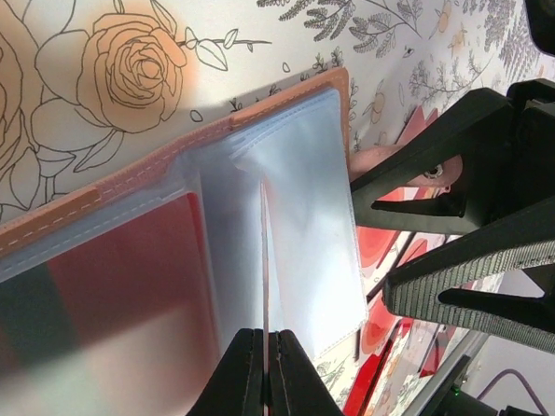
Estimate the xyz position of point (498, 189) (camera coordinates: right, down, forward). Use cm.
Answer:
(9.7, -0.8, 18.2)

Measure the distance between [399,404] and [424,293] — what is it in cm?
33.7

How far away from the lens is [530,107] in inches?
6.15

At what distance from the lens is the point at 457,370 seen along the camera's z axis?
1.920ft

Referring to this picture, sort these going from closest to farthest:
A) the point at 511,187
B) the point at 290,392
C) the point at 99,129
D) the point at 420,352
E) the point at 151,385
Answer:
the point at 290,392 → the point at 99,129 → the point at 151,385 → the point at 511,187 → the point at 420,352

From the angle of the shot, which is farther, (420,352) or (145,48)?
(420,352)

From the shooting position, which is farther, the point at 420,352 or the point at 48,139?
the point at 420,352

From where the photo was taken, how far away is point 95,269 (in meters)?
0.093

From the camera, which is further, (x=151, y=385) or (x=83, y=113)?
(x=151, y=385)

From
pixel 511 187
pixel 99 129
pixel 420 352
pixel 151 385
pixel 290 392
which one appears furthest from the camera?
pixel 420 352

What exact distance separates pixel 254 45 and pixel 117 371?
0.321 feet

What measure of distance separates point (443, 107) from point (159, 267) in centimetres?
20.2

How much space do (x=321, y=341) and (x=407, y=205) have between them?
7.1 centimetres

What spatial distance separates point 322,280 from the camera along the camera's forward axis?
0.164m

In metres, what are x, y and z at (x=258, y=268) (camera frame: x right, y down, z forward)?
(-0.006, 0.020, 0.135)

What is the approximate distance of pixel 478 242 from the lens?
12.1 cm

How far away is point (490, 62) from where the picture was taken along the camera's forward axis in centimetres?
28.3

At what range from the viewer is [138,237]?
9.9 cm

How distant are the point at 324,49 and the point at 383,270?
0.154 metres

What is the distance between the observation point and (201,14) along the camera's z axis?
9.7 cm

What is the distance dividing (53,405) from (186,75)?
0.284 feet

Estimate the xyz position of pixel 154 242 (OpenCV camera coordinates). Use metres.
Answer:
(-0.032, 0.009, 0.103)

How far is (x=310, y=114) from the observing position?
0.130 meters
